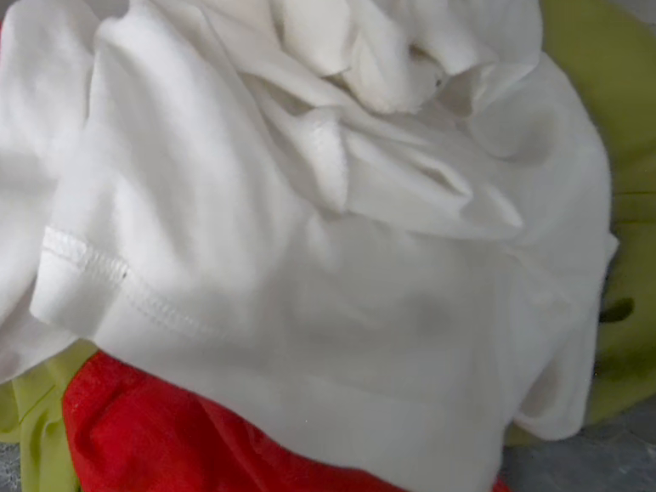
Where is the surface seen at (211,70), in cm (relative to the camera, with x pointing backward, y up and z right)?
(-14.4, 4.2, -2.9)

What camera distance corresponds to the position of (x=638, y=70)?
30.1 centimetres

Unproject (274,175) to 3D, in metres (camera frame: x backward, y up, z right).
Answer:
(-0.148, 0.016, -0.014)

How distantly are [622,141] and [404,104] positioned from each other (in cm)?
14.2

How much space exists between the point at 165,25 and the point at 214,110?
0.96 inches

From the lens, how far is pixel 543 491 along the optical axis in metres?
0.277

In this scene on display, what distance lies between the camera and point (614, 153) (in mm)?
291

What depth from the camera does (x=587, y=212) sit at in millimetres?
223

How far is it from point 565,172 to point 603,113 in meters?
0.088

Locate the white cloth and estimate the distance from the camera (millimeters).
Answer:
(212, 172), 138 millimeters

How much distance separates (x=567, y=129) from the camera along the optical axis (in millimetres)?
227

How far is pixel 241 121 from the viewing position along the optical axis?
0.144 m

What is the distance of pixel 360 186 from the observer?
0.555 feet

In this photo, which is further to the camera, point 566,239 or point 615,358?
point 615,358

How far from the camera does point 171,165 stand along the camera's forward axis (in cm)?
13.4

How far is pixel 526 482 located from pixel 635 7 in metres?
0.254

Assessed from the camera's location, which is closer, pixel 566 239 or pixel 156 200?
pixel 156 200

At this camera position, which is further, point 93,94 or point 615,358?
point 615,358
